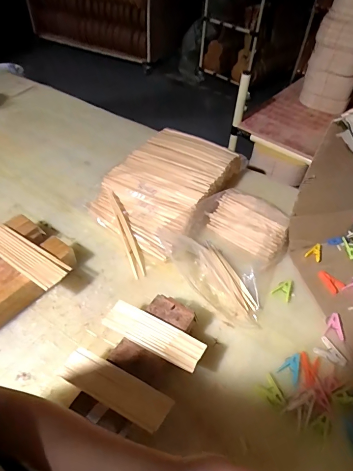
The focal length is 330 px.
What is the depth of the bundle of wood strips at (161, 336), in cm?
56.4
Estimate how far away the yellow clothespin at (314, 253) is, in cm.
77.0
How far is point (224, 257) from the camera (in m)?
0.717
